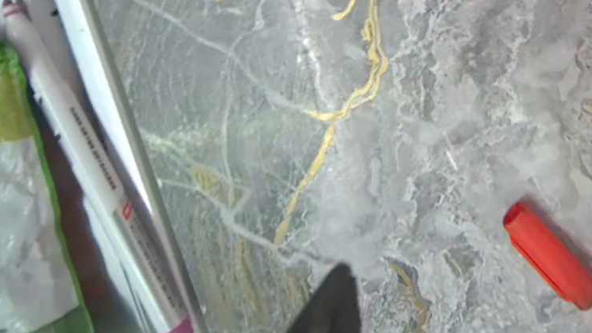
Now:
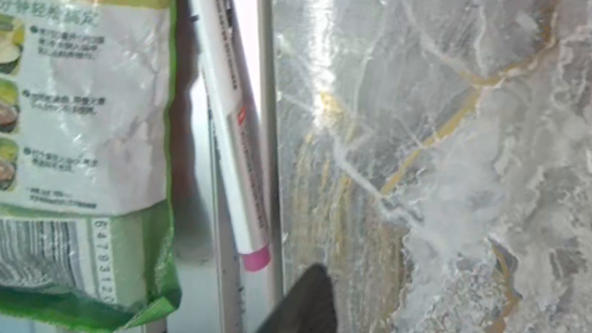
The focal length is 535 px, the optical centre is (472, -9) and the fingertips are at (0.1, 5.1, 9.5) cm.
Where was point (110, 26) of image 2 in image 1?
out of view
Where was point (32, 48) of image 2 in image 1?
out of view
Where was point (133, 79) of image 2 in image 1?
[13, 207]
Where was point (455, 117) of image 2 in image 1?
[319, 155]
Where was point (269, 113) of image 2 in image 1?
[156, 201]
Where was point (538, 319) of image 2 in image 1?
[453, 319]
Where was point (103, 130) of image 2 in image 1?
out of view
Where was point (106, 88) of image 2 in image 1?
out of view
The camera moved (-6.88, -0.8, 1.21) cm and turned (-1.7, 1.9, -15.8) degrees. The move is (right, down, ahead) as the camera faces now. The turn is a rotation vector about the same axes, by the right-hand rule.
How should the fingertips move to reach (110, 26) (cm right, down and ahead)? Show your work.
Same point in image 1: out of view, so can't triangulate
Estimated depth ≈ 15.9 cm
Right of the camera = (x − centre x) × depth / focal length = (110 − 472) × 15.9 / 535 = -10.8 cm
Down from the camera = (y − centre y) × depth / focal length = (26 − (-9)) × 15.9 / 535 = 1.0 cm
Offset = (right, down, depth) − fingertips = (-10.8, 1.0, 15.9) − (0.1, 5.1, 9.5) = (-10.9, -4.1, 6.4) cm
If I closed now, would that point be between the fingertips? no
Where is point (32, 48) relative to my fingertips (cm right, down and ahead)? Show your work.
Same point in image 1: out of view, so can't triangulate
Estimated depth ≈ 15.5 cm
Right of the camera = (x − centre x) × depth / focal length = (32 − 472) × 15.5 / 535 = -12.7 cm
Down from the camera = (y − centre y) × depth / focal length = (48 − (-9)) × 15.5 / 535 = 1.7 cm
Offset = (right, down, depth) − fingertips = (-12.7, 1.7, 15.5) − (0.1, 5.1, 9.5) = (-12.8, -3.4, 6.0) cm
If I closed now, would that point be between the fingertips? no
